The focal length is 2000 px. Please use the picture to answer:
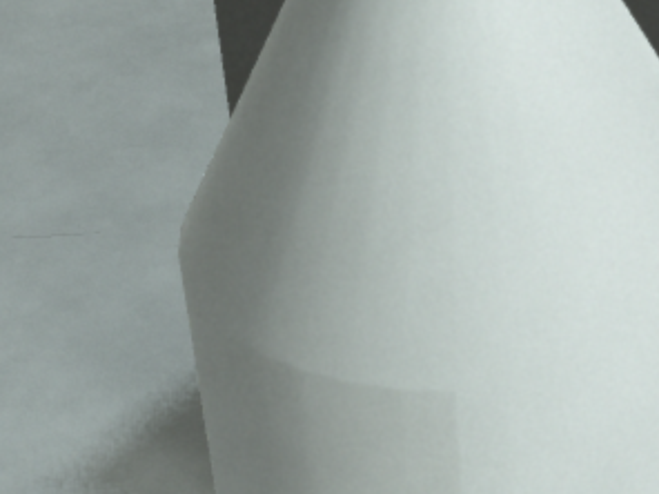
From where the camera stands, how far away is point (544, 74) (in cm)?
27.3

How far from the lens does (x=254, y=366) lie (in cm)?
28.9

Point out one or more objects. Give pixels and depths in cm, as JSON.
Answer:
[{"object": "bottle", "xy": [468, 294], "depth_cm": 27.3}]

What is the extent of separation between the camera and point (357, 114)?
275mm

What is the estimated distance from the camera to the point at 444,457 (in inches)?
11.07

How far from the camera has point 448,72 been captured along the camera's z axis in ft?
0.887
